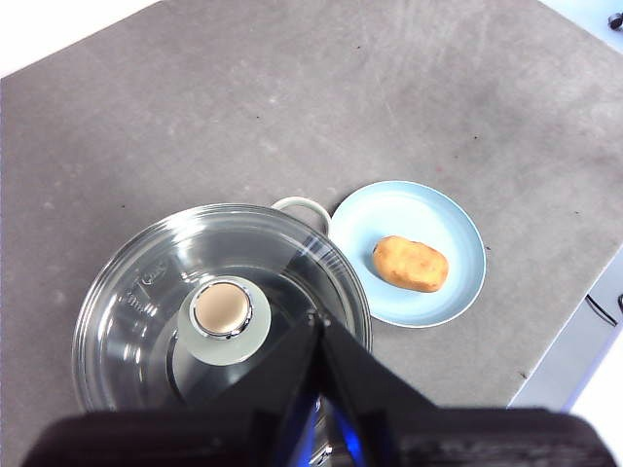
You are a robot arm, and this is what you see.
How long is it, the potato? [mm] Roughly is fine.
88

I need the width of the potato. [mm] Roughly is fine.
56

